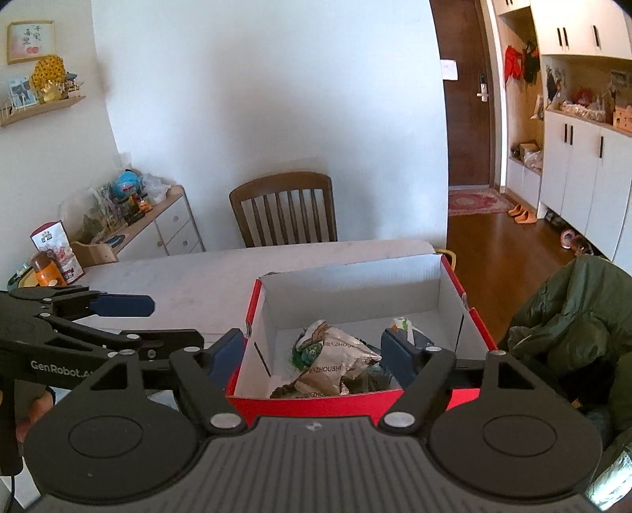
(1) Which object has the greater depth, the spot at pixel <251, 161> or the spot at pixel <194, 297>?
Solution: The spot at pixel <251, 161>.
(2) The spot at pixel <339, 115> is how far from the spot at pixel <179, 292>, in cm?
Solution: I get 96.0 centimeters.
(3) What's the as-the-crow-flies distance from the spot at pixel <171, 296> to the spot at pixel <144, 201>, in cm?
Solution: Around 79.4 centimeters.
